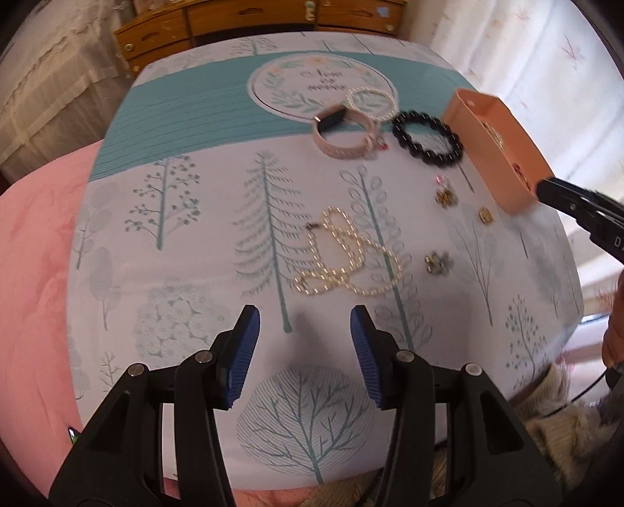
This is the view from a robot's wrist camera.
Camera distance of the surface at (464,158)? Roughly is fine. The estimated depth of the surface at (464,158) from the camera is 23cm.
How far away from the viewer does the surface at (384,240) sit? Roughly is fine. Measured from the camera, the surface at (384,240) is 19cm away.
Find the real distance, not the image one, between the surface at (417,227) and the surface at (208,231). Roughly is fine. The distance of the surface at (417,227) from the surface at (208,231) is about 18cm.
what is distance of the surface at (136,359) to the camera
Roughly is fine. In camera coordinates, the surface at (136,359) has a depth of 14cm.
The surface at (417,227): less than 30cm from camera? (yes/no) yes
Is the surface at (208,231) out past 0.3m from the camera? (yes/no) no
